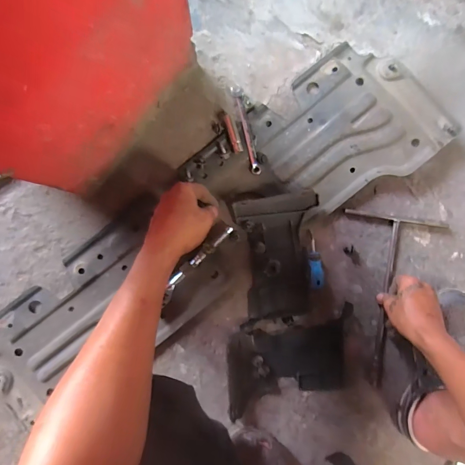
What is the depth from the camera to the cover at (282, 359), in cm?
57.5
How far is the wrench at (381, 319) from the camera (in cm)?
58.4
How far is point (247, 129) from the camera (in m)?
0.582
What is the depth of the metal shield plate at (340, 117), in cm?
57.9
